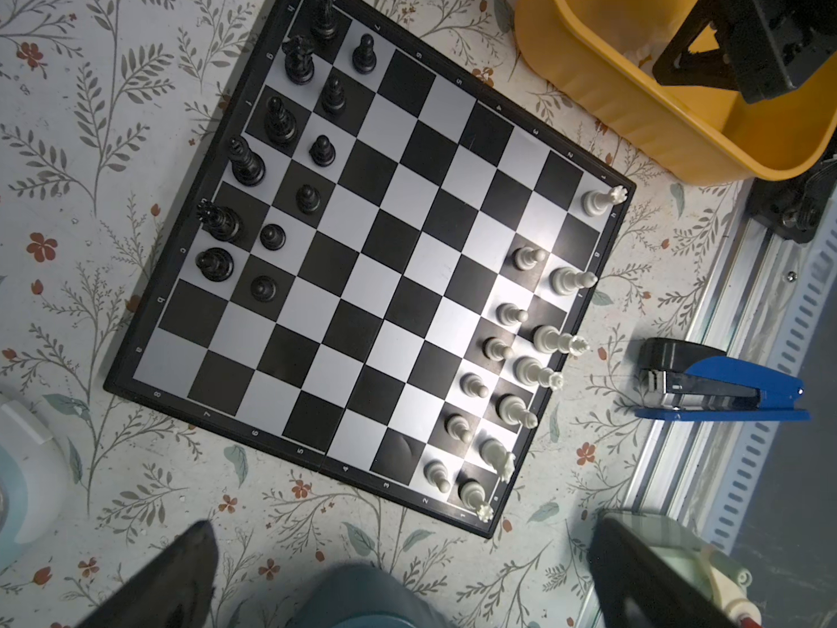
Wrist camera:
> What's the distance between the gripper's fingertips and the board located at 321,373 in meters? Answer in JSON.
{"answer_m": 0.175}
> image from the wrist: is it up or down to get on the floral cloth located at 42,97
Answer in JSON.
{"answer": "up"}
> What is the projected distance from the fingertips to the floral cloth located at 42,97 along the approach direction in meters? Answer in JSON.
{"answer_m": 0.208}
> side-to-side offset of the floral cloth located at 42,97 from fingertips
(in meters) Answer in JSON. Positive means right.
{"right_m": -0.218}
